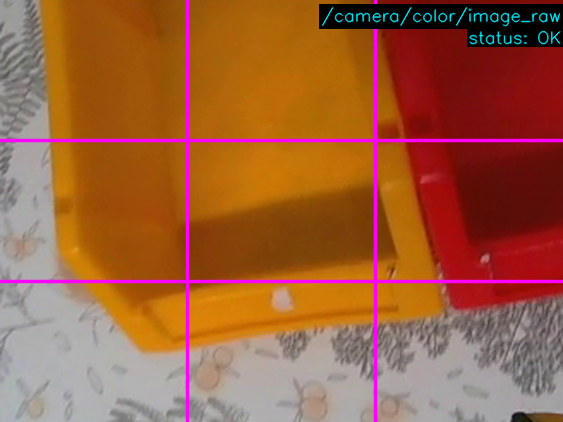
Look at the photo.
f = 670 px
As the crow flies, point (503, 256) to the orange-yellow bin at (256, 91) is 13.0 cm.
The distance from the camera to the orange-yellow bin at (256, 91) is 29.4 cm.
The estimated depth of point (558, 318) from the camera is 25.3 cm.
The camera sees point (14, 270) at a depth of 32.3 cm.
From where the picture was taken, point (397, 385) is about 26.7 cm away.
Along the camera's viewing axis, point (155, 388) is 29.5 cm out.
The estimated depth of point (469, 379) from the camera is 26.0 cm.
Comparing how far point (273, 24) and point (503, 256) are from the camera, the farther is point (273, 24).
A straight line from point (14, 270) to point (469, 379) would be 21.5 cm long.
